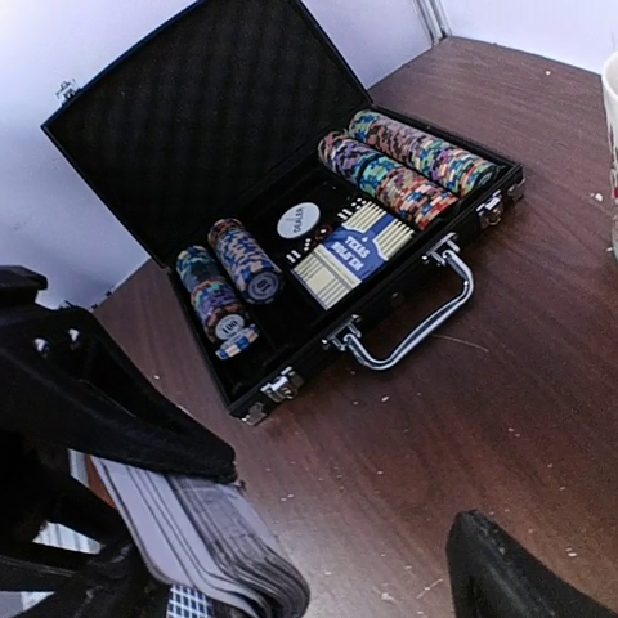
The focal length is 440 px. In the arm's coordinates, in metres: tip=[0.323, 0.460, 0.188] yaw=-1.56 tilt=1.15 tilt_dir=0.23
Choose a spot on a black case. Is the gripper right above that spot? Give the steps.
Black case: pixel (200, 129)
Spot straight below the gripper: (443, 569)
Gap right in the image ≈ -0.136 m
Gap up in the image ≈ 0.387 m
Image right, in the arm's axes = (cos(yaw), sin(yaw)) = (cos(-1.56), sin(-1.56)) = (0.011, -1.000)
Image up, in the arm's axes = (-sin(yaw), cos(yaw)) = (1.000, 0.011)
Move = gap right * image right + gap up * image up = -0.136 * (0.011, -1.000) + 0.387 * (1.000, 0.011) = (0.386, 0.140) m
Target = tip + move = (0.323, 0.460) + (0.386, 0.140) = (0.709, 0.600) m
Length of the move = sqrt(0.386^2 + 0.140^2) = 0.411 m
Lined up (within 0.02 m)? 0.411 >= 0.02, so no
